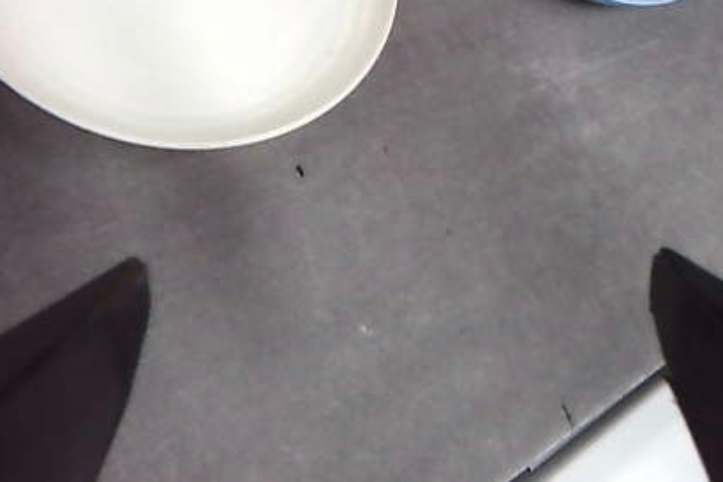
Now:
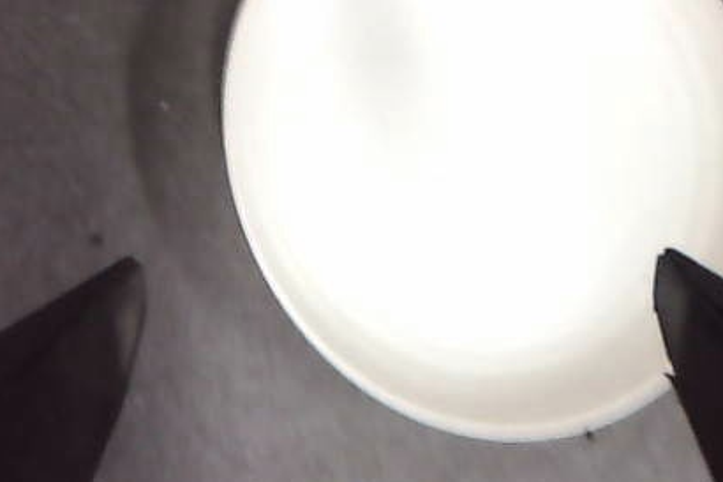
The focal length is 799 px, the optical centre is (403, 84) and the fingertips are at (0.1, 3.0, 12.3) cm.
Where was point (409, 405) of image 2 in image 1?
[131, 137]
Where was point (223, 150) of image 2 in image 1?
out of view
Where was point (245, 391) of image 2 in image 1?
out of view
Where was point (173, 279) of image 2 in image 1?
out of view
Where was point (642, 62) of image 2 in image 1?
out of view
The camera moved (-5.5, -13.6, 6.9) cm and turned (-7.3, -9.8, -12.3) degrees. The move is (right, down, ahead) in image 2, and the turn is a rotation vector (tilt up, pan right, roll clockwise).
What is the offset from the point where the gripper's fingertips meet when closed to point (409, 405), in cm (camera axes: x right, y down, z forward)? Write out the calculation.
Match in image 1: (131, 137)
Lens distortion: small
Without the rotation = (131, 137) rotated by (7.3, 9.8, 12.3) degrees = (281, -7)
Shift in y = -7 - 405 = -412 px
Pixels from centre = -7 - 84 = -91 px
Depth = (focal length · move down - pixels from centre · move ahead) / shift = (799 · (-13.6) - (-91) · 6.9) / (-412) = (-10866.4 - (-627.9)) / (-412) = -10238.5 / (-412) = 24.9 cm
Right of the camera = (x - centre x) · depth / focal length = (409 - 403) · 24.9 / 799 = 0.2 cm
Down from the camera = (y - centre y) · depth / focal length = (405 - 84) · 24.9 / 799 = 10.0 cm
From the fingertips = (right, down, depth) - fingertips = (0.2, 10.0, 24.9) - (0.1, 3.0, 12.3) = (0.1, 7.0, 12.6) cm
Is that point where the fingertips would close? no
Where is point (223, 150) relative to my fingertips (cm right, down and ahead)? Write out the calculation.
Match in image 1: out of view, so can't triangulate
Estimated depth ≈ 27.6 cm
Right of the camera = (x - centre x) · depth / focal length = (223 - 403) · 27.6 / 799 = -6.2 cm
Down from the camera = (y - centre y) · depth / focal length = (150 - 84) · 27.6 / 799 = 2.3 cm
From the fingertips = (right, down, depth) - fingertips = (-6.2, 2.3, 27.6) - (0.1, 3.0, 12.3) = (-6.3, -0.7, 15.3) cm
Is that point where the fingertips would close? no
